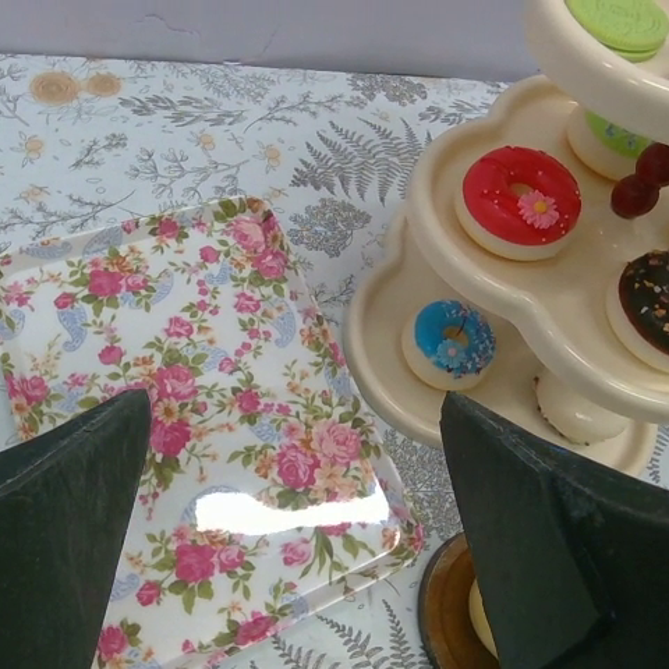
What horizontal direction in the frame should the blue donut seen at (462, 361) be shifted so that it lines up with the gripper?
Answer:
left
Is the flowery tray seen at (271, 512) located at a straight-line distance greater than 100 millimetres from the gripper's fingertips? (yes/no)
Answer:
yes
in the picture, is the flowery tray seen at (271, 512) down or up relative to the red donut seen at (540, 216)?
Answer:
down
Along the horizontal axis of the image, is the red donut seen at (540, 216) left or right of the flowery tray seen at (271, 512)?
Answer:
right
left or right: which way does the bare brown saucer seen at (453, 647) go to reach the flowery tray seen at (271, 512)?
Answer:
left
